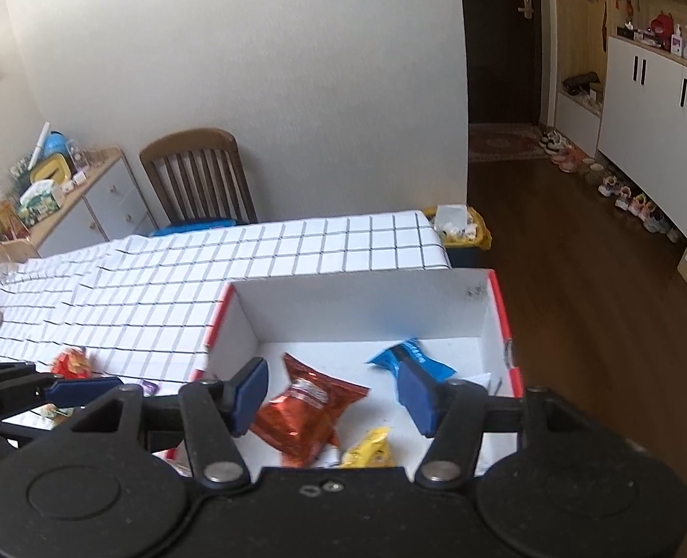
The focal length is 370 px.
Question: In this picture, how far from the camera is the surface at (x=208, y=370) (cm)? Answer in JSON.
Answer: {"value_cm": 30.8}

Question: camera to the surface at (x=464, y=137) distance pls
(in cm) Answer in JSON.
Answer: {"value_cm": 115.2}

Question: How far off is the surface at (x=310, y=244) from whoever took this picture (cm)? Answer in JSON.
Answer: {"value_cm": 57.0}

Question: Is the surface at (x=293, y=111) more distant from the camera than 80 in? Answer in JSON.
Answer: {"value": false}

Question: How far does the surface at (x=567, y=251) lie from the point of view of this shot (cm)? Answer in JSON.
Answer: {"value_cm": 148.9}

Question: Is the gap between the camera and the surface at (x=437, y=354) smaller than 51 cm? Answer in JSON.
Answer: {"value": true}

